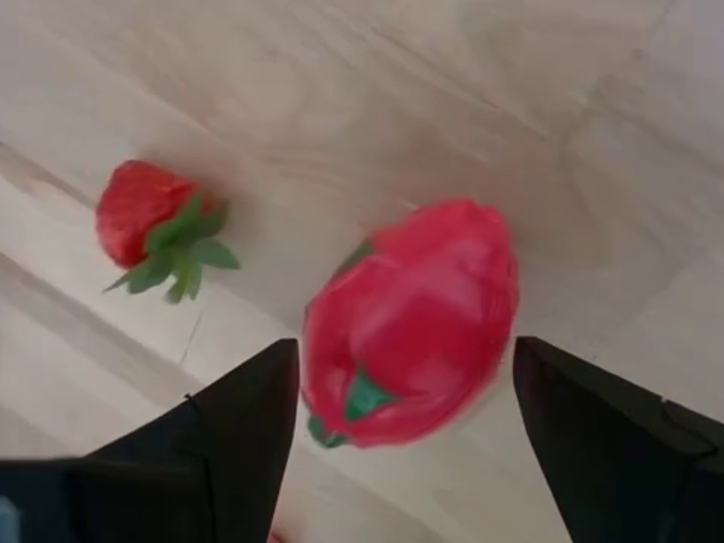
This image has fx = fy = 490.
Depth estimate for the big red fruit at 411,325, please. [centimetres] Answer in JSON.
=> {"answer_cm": 10.0}
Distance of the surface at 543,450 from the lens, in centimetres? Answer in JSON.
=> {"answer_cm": 9.1}
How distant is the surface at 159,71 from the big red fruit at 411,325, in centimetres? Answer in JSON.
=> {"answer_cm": 9.9}
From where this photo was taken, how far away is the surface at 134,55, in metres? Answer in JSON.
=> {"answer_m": 0.134}
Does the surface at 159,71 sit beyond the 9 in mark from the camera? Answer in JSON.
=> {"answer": false}
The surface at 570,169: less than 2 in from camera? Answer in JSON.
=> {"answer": false}
